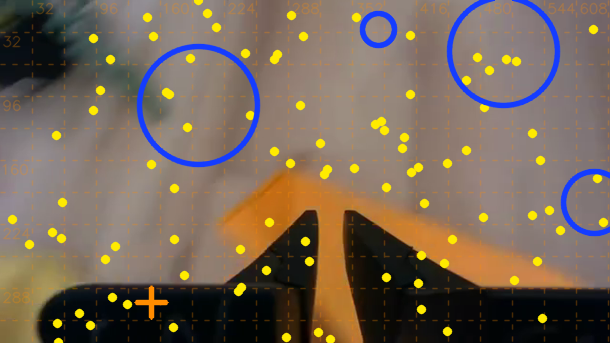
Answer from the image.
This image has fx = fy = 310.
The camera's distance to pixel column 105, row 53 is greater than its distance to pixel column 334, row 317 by seven centimetres.
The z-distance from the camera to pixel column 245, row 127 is twenty-two centimetres.
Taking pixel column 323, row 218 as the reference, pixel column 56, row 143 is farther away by three centimetres.
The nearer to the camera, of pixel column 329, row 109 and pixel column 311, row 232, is pixel column 311, row 232.
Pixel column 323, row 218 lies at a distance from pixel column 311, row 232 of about eleven centimetres.
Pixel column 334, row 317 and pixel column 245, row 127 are fourteen centimetres apart.
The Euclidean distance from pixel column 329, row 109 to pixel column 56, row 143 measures twenty-one centimetres.
